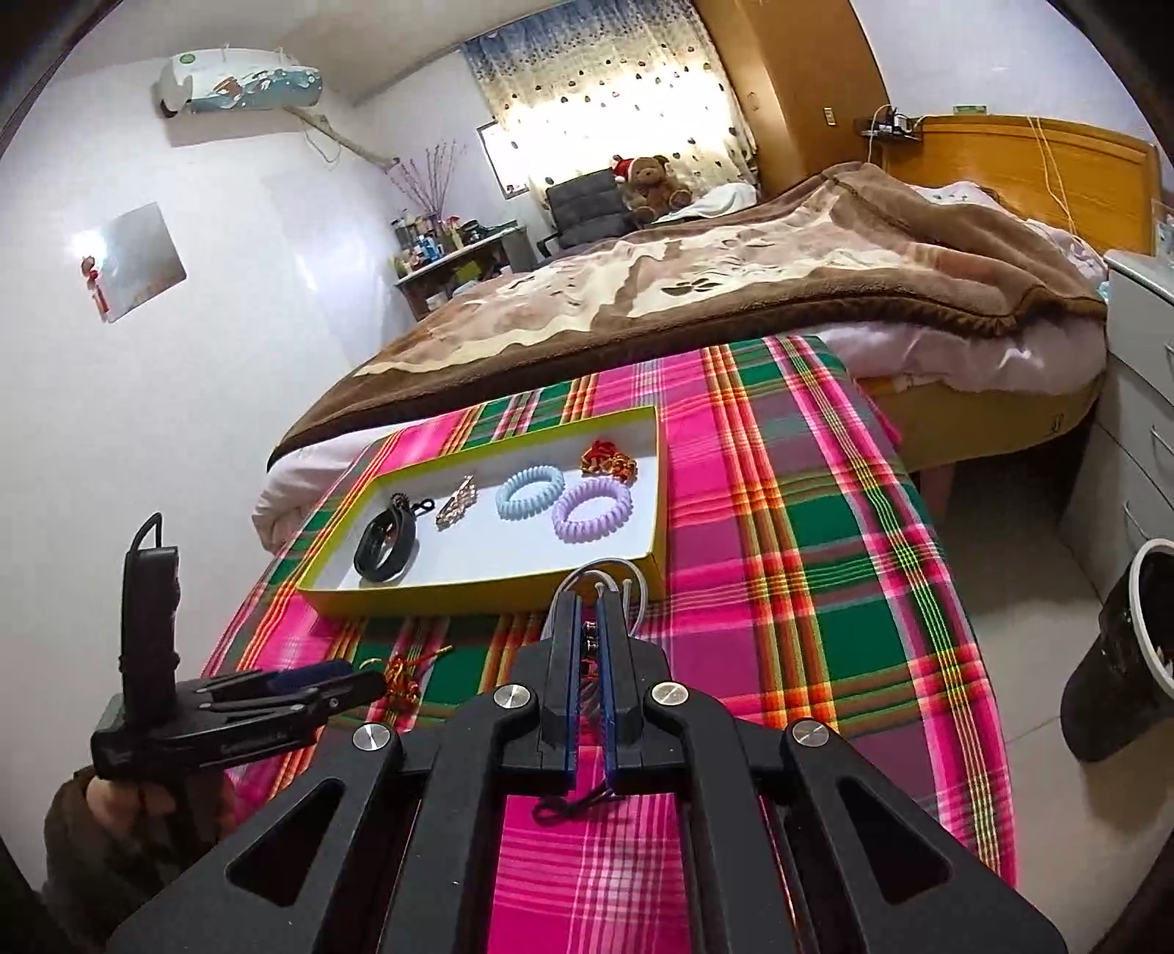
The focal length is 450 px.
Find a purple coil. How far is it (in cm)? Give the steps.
Pixel: (572, 531)
Edge pixels: (552, 522), (631, 496)
Apparent size = sqrt((631 - 552)^2 + (522 - 496)^2) = 83 px
Physical size ≈ 5.3 cm
Depth = focal length * physical size / apparent size = 450 * 5.3 / 83 = 28.7 cm
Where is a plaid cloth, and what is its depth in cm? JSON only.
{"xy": [813, 597], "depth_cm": 19.2}
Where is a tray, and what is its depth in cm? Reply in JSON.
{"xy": [486, 564], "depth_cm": 29.3}
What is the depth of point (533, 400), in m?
0.48
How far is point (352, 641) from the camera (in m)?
0.28
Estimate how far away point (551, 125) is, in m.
1.97
